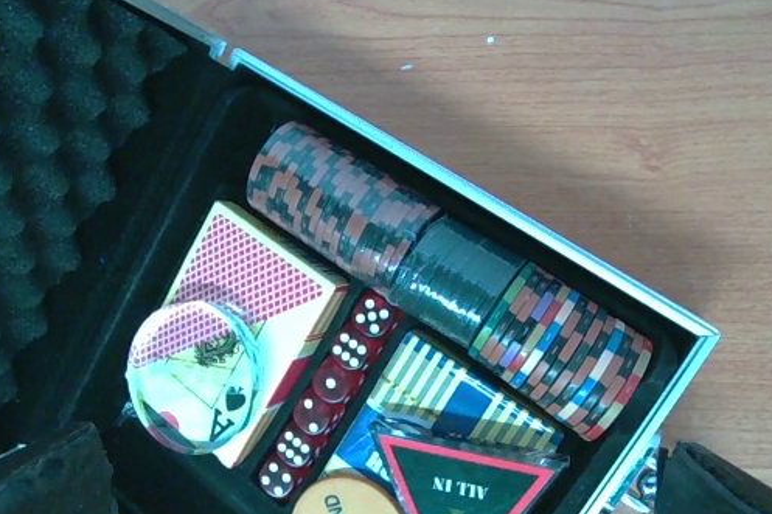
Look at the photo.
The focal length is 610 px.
> The dark red-edged triangle, relative to the gripper: left side or right side?
right
> What is the depth gap between the gripper fingertips and the dark red-edged triangle, along the approach direction only?
roughly 7.5 cm
